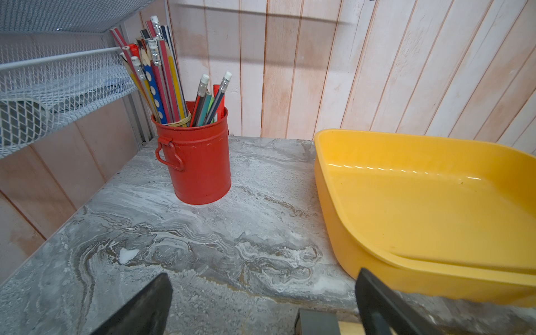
Query: Determine the axial distance between the fingertips and the cup seen at column 200, row 162. In millimetres, please. Digits only.
Result: 155
Query: How much further along its pointing direction must the tool tip go to reach the level of the box seen at column 421, row 208, in millimetres? Digits only.
Result: 170
Query: Check: the cup seen at column 200, row 162 lies to the left of the end effector?
Result: yes
Query: How far to the side of the end effector does the box seen at column 421, row 208 lie, in millimetres? Digits only. Positive means left.
Result: -242
